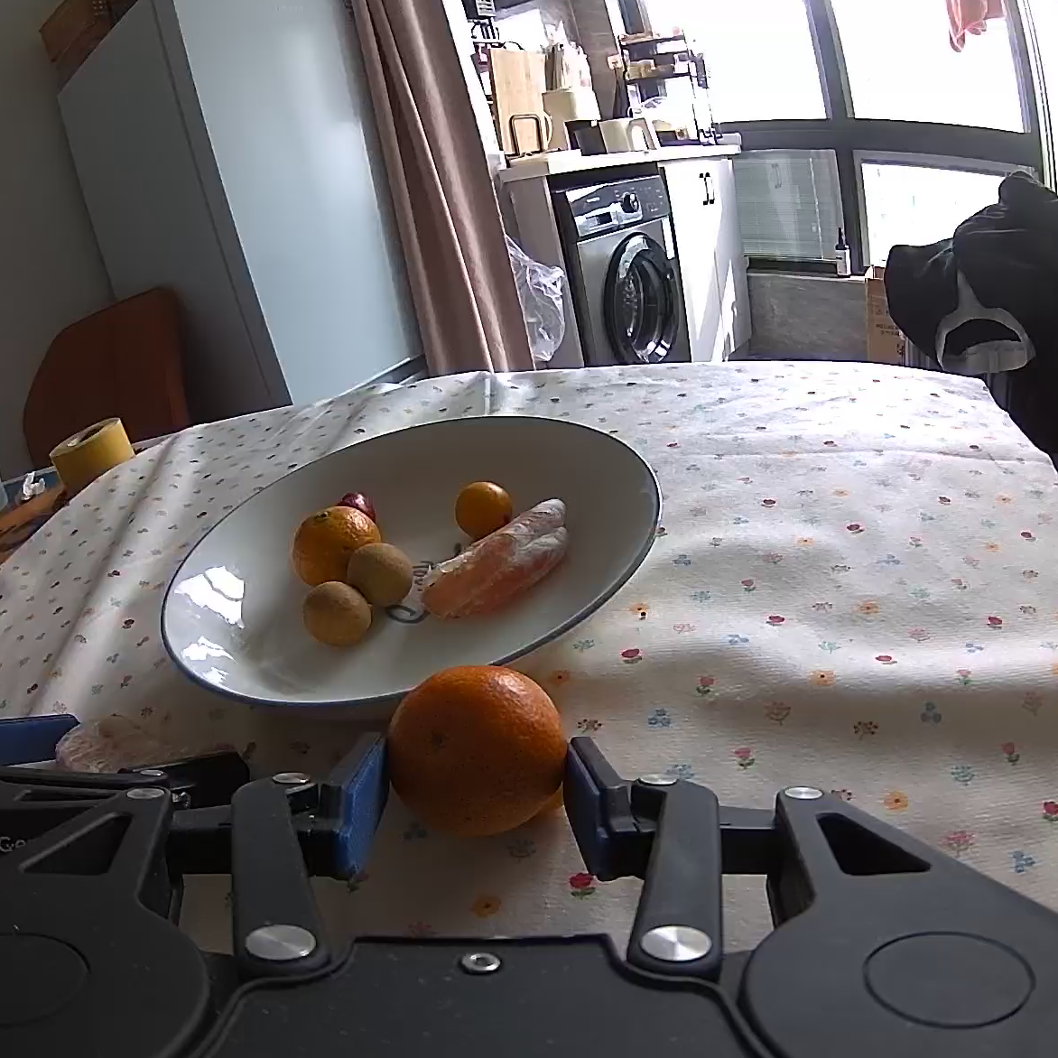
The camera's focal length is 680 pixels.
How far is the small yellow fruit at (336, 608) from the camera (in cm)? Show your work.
Real size ≈ 2.5 cm
Edge pixels: (336, 581), (336, 645)
Apparent size = 645 − 581 = 64 px
Distance from the camera = focal length × real size ÷ apparent size = 680 × 2.5 ÷ 64 = 26.6 cm
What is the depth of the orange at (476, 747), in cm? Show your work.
Real size ≈ 3.5 cm
Edge pixels: (476, 666), (476, 835)
Apparent size = 835 − 666 = 169 px
Distance from the camera = focal length × real size ÷ apparent size = 680 × 3.5 ÷ 169 = 14.1 cm
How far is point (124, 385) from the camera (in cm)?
105.6
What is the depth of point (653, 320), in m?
1.84
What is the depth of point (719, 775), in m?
0.18
